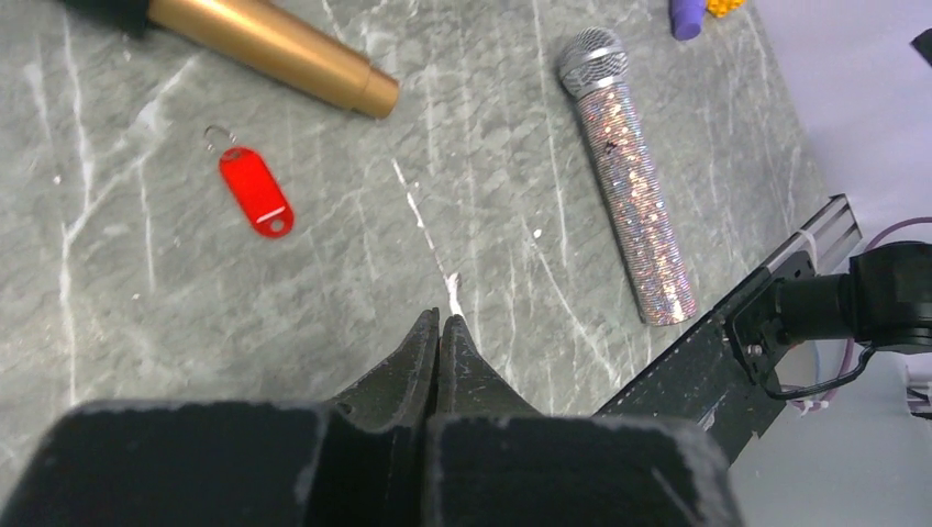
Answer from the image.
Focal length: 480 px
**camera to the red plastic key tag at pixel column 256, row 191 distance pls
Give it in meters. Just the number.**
0.236

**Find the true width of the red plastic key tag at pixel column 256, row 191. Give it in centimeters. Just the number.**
2.2

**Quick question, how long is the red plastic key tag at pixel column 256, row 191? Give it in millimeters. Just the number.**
50

